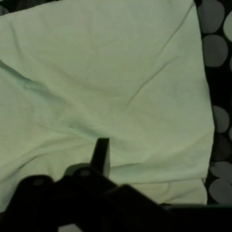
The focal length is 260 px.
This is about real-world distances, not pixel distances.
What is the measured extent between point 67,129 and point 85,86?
0.083m

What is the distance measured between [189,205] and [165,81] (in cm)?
20.4

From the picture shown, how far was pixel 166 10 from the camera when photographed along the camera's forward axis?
1.042ft

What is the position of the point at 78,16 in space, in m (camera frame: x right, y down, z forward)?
(-0.055, -0.148, 0.389)

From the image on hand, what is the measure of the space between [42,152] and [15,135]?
0.265 ft

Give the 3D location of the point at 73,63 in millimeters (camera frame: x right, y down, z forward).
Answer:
(-68, -85, 420)

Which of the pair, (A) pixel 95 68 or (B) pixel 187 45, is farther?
(A) pixel 95 68

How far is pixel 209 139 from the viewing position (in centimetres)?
33.0

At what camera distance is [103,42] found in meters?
0.376

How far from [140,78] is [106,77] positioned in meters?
0.059

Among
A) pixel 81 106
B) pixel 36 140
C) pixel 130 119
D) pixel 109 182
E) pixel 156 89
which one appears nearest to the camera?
pixel 109 182

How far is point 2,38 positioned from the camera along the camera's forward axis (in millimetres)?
490

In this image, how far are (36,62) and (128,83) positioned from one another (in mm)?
195

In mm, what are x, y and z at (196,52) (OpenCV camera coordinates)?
(100, -79, 315)

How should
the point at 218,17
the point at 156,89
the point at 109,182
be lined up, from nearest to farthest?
the point at 109,182 < the point at 218,17 < the point at 156,89

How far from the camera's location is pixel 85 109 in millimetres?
446

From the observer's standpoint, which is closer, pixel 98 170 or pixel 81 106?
pixel 98 170

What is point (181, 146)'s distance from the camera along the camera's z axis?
36.1 cm

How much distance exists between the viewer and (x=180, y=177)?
0.347 metres

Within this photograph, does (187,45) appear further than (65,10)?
No

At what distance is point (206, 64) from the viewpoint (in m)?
0.317

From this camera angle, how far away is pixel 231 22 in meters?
0.286

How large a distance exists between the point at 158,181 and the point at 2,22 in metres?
0.390
